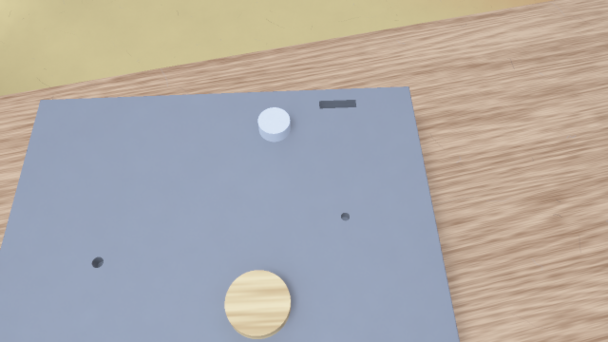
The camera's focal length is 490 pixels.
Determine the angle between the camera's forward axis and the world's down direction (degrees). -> Around 29°
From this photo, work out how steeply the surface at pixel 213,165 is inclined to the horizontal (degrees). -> Around 0°
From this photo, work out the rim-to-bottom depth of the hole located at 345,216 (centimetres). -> Around 0.5 cm
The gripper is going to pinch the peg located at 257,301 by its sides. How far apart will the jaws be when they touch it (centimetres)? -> Around 2.8 cm
